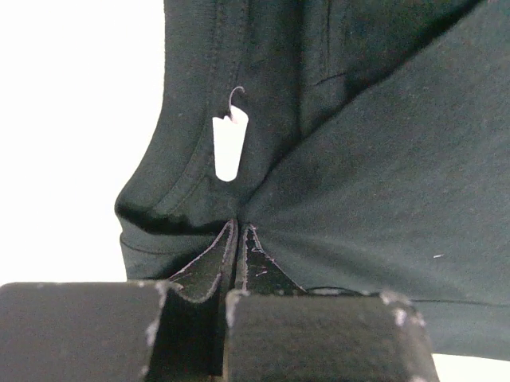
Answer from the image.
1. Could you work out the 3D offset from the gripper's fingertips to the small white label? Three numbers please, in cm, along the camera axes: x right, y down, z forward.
[-0.4, -4.2, -2.7]
